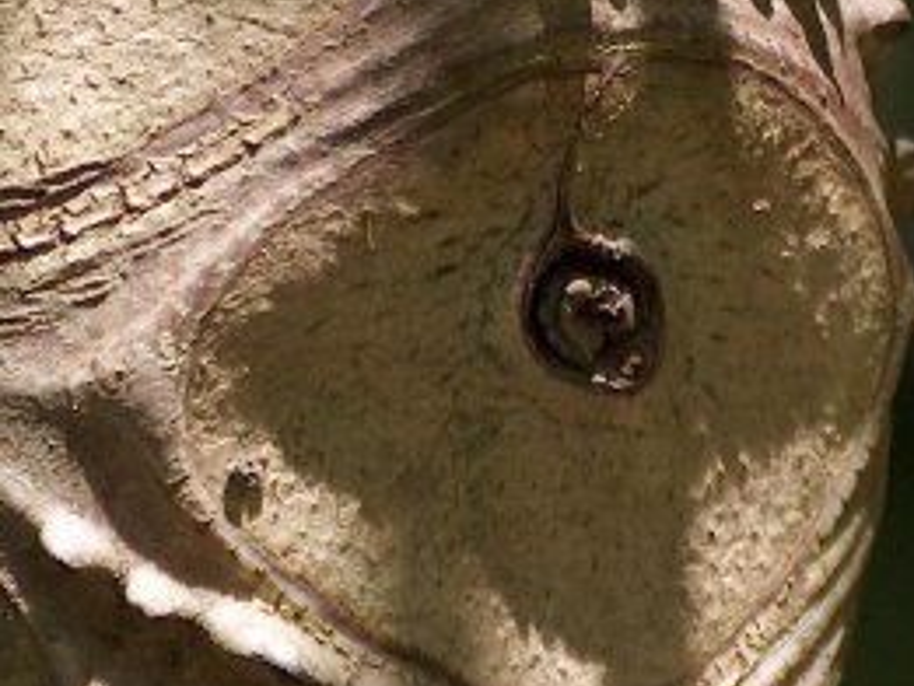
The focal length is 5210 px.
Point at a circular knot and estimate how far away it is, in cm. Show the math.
Location: (597, 316)
Edges: (565, 246), (632, 390)
Apparent span = sqrt((632 - 565)^2 + (390 - 246)^2) = 159 px
True span ≈ 1.3 cm
Depth = focal length * true span / apparent span = 5210 * 1.3 / 159 = 42.6 cm
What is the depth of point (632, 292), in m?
0.431
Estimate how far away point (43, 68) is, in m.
0.415
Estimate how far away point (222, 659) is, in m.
0.408
